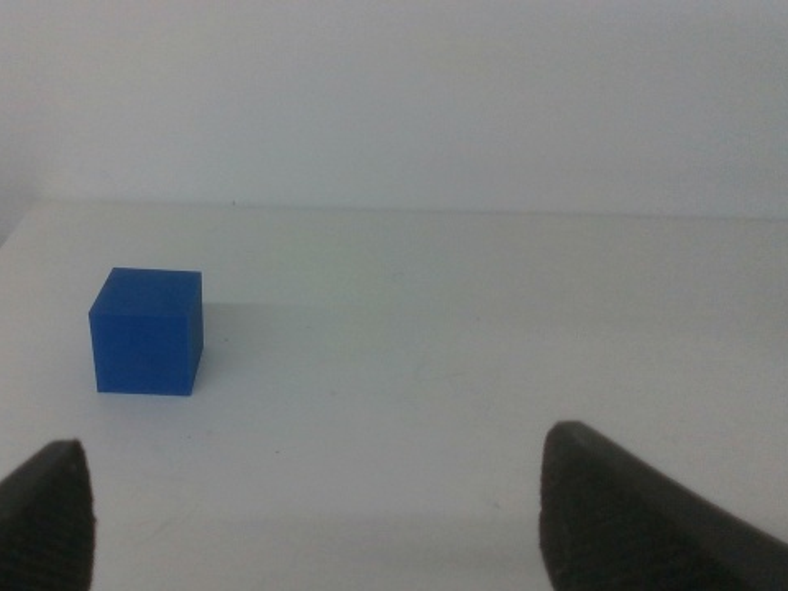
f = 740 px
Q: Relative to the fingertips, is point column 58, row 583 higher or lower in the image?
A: lower
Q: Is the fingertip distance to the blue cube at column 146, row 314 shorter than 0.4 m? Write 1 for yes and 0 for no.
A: 1
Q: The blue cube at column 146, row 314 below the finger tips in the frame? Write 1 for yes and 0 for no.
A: 0
